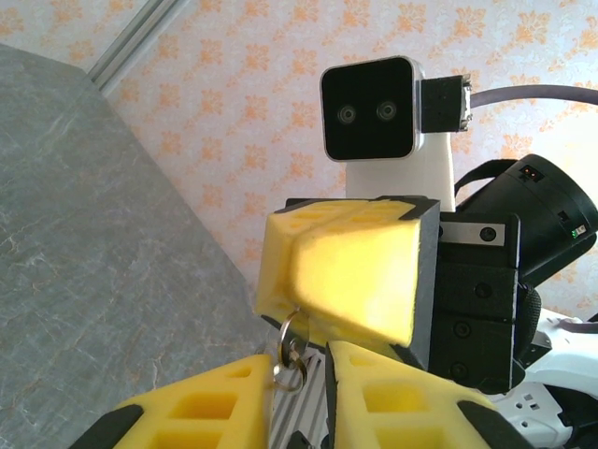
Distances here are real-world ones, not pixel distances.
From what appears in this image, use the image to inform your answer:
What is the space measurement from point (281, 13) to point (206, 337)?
57.7cm

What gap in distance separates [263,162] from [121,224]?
297mm

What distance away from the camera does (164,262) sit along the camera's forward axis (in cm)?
56.0

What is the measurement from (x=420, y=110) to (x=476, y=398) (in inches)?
4.85

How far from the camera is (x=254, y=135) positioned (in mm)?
719

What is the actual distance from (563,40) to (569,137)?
0.151 meters

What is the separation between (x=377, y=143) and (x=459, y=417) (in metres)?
0.121

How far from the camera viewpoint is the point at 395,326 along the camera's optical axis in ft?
0.308

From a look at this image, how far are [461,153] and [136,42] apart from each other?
2.153 feet

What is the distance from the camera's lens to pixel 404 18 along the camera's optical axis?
0.624 metres

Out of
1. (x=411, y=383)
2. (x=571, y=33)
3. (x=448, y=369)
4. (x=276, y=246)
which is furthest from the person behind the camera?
(x=571, y=33)

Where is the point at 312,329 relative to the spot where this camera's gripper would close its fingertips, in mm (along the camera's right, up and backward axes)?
(4, 7, -6)

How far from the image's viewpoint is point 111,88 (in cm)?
77.4

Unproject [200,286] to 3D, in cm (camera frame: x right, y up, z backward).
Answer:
(-15.1, -9.8, -59.0)

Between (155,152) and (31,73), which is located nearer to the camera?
(31,73)

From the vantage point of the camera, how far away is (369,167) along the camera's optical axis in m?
0.175

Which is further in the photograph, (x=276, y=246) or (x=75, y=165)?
(x=75, y=165)

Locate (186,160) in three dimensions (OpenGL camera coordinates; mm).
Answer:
(-225, 135, -764)

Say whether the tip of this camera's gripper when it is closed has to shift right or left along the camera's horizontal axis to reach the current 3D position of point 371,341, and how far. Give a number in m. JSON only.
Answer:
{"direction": "right", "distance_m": 0.019}

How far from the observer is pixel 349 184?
0.184m

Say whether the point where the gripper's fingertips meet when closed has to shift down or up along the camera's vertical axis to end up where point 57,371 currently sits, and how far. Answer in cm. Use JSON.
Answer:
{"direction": "down", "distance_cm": 10.0}

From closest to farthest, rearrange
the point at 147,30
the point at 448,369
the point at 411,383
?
the point at 411,383, the point at 448,369, the point at 147,30

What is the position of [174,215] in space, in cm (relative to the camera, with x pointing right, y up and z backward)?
(-21.6, 1.8, -66.0)

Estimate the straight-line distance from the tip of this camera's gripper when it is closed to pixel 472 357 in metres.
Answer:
0.079

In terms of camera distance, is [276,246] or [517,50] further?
[517,50]

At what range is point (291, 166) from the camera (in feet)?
2.332

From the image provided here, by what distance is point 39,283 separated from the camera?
376 mm
